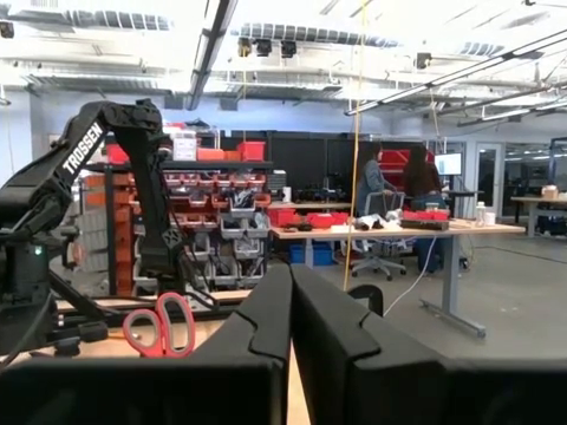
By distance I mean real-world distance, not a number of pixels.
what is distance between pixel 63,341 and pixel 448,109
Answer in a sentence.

It's about 5.7 m.

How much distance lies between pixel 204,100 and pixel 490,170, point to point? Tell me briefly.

Roughly 4.0 m.

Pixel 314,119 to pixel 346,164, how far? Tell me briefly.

About 0.8 m apart.

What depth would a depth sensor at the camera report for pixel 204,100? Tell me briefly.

About 4.9 m from the camera.

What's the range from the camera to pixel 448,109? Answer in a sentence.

I'd estimate 5.4 m.

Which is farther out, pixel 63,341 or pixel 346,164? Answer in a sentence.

Pixel 346,164 sits farther back.

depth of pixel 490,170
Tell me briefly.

Roughly 5.5 m.

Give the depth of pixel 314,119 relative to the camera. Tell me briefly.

Approximately 5.2 m.

